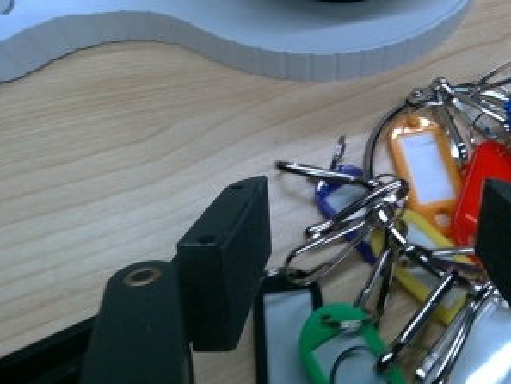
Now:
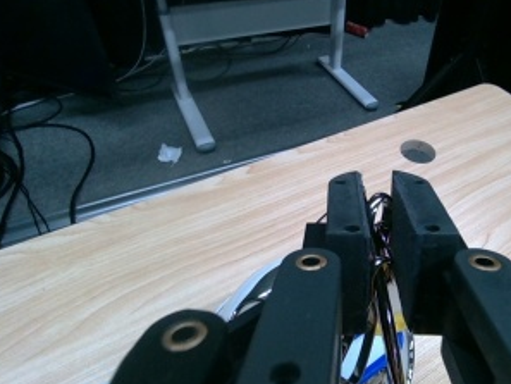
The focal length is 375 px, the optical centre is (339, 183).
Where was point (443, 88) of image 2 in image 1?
out of view
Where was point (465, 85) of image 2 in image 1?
out of view
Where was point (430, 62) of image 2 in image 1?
out of view
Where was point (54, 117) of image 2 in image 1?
out of view
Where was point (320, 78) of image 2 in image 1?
out of view
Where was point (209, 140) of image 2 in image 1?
out of view
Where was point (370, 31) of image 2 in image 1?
out of view
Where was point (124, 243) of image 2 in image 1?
out of view
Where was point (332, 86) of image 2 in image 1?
out of view
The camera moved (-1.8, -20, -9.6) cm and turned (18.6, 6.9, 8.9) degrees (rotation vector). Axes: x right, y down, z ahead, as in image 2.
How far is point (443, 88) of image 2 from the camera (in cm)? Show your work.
In image 1: out of view, so can't triangulate
Estimated depth: about 155.1 cm
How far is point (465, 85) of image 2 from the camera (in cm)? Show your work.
In image 1: out of view, so can't triangulate
Estimated depth: about 152.6 cm
